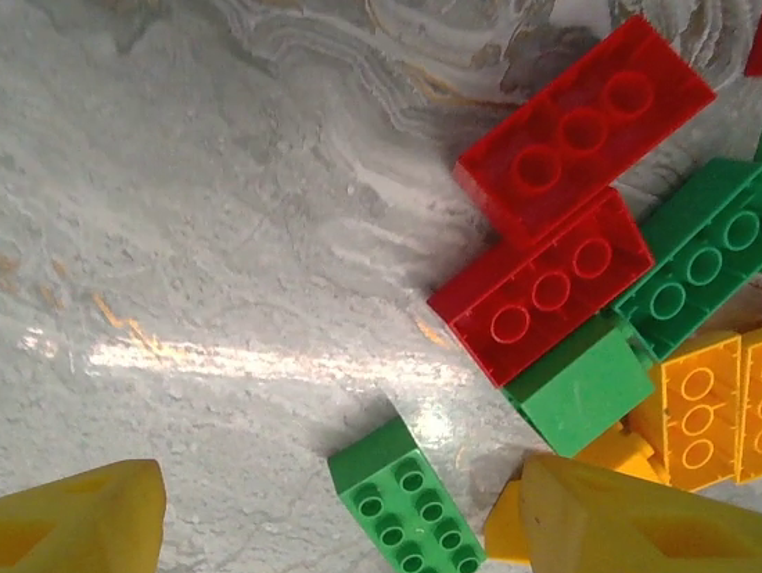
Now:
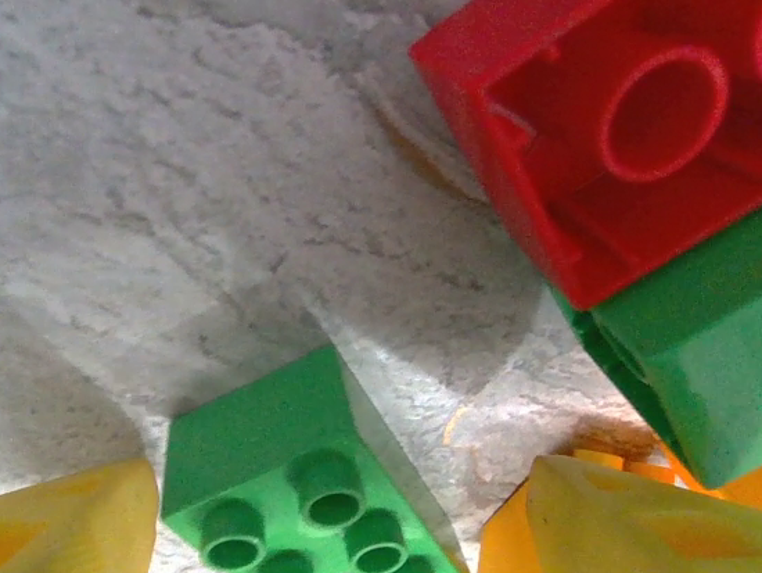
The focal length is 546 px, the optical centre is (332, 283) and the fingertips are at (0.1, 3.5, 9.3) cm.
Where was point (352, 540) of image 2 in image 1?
[420, 502]
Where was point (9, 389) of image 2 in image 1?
[261, 446]
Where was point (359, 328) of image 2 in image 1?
[411, 408]
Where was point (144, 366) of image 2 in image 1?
[319, 432]
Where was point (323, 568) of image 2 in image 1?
[406, 523]
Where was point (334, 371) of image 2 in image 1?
[401, 428]
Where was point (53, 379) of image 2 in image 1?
[280, 440]
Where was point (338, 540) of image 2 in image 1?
[414, 504]
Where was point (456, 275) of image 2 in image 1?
[452, 381]
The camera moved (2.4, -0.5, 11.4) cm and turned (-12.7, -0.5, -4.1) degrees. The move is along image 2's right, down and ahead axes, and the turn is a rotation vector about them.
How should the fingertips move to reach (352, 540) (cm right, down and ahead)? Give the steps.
In image 1: (420, 502)
Lens distortion: small
Without the rotation = (420, 502) rotated by (12.7, 0.5, 4.1) degrees = (409, 377)
Parallax in y = 377 − 540 = -163 px
Pixels from centre = 377 − 283 = 94 px
Depth = (focal length × move down − pixels from centre × move ahead) ÷ parallax = (546 × (-0.5) − 94 × 11.4) ÷ (-163) = (-273 − 1071.6) ÷ (-163) = -1344.6 ÷ (-163) = 8.2 cm
Right of the camera = (x − centre x) × depth ÷ focal length = (352 − 332) × 8.2 ÷ 546 = 0.3 cm
Down from the camera = (y − centre y) × depth ÷ focal length = (540 − 283) × 8.2 ÷ 546 = 3.9 cm
From the fingertips = (right, down, depth) − fingertips = (0.3, 3.9, 8.2) − (0.1, 3.5, 9.3) = (0.2, 0.4, -1.1) cm
Would the fingertips close on that exact spot? yes
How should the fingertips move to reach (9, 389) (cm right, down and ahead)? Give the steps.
In image 1: (261, 446)
Lens distortion: small
Without the rotation = (261, 446) rotated by (12.7, 0.5, 4.1) degrees = (262, 315)
Parallax in x = 262 − 9 = 253 px
Pixels from centre = 262 − 332 = -70 px
Depth = (focal length × move right − pixels from centre × move ahead) ÷ parallax = (546 × 2.4 − (-70) × 11.4) ÷ 253 = (1310.4 − (-798)) ÷ 253 = 2108.4 ÷ 253 = 8.3 cm
Right of the camera = (x − centre x) × depth ÷ focal length = (9 − 332) × 8.3 ÷ 546 = -4.9 cm
Down from the camera = (y − centre y) × depth ÷ focal length = (389 − 283) × 8.3 ÷ 546 = 1.6 cm
From the fingertips = (right, down, depth) − fingertips = (-4.9, 1.6, 8.3) − (0.1, 3.5, 9.3) = (-5.0, -1.9, -1.0) cm
Would the fingertips close on that exact spot? no
